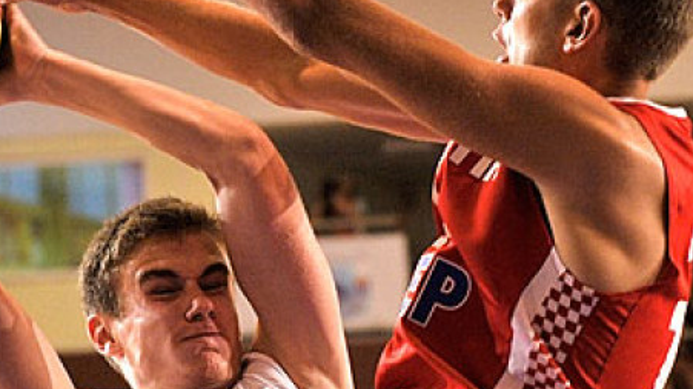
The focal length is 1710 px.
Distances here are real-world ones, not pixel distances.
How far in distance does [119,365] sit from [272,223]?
435 millimetres

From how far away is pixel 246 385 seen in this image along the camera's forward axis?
3.32 metres

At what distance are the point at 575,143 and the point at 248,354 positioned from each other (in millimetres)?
1334

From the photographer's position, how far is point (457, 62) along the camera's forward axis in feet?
7.66

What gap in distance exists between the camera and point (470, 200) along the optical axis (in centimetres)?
257

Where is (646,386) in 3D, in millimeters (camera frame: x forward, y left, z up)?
(2632, -457, -293)

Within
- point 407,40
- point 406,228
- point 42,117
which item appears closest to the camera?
point 407,40

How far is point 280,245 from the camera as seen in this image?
3.44 m

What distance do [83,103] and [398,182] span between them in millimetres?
18213

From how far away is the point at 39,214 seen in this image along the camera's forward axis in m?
15.3

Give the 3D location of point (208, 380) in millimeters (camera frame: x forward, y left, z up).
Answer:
(3294, 266, -357)

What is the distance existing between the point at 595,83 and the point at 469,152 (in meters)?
0.22

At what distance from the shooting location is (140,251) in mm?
3339

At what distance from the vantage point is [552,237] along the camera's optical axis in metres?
2.48

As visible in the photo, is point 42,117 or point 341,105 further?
point 42,117

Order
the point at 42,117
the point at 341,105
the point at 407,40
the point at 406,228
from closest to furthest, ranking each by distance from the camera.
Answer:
1. the point at 407,40
2. the point at 341,105
3. the point at 42,117
4. the point at 406,228

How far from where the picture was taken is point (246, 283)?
345 cm

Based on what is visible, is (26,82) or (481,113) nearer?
(481,113)

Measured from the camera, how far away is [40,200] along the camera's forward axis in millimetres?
15301

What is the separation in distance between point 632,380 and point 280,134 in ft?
41.7

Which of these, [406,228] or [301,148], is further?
[406,228]

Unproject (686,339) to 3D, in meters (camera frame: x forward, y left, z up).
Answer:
(13.77, -2.71, -1.15)

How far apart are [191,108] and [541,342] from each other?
1152mm
